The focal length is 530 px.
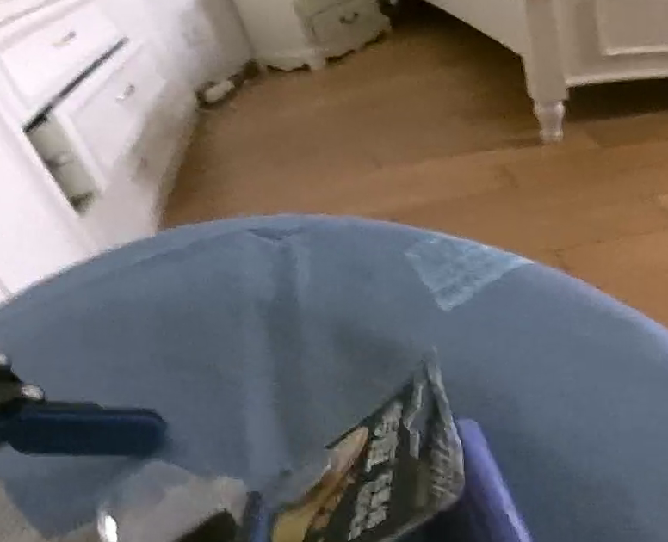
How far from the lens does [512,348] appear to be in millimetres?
158

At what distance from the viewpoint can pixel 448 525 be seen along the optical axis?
12.2 centimetres

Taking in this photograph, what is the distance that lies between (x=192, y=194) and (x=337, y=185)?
1.758ft

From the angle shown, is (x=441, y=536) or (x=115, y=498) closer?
(x=441, y=536)

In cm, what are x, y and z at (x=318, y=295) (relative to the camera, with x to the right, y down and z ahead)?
(-0.6, 0.9, 20.2)

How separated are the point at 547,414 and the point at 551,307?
41 millimetres

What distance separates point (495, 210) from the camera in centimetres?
118.1

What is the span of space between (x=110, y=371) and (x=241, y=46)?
2625mm

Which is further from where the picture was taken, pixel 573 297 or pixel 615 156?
pixel 615 156

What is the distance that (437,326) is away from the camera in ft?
0.57

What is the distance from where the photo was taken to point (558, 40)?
116.0 cm

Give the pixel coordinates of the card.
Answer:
[377, 490]

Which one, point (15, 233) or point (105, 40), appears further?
point (105, 40)

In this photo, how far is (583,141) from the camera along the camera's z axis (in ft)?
4.33

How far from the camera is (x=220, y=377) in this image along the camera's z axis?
18.9cm

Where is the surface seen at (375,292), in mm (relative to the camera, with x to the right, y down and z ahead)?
(15, 8, 193)

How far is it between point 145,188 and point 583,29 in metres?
1.30

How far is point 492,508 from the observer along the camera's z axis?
116mm
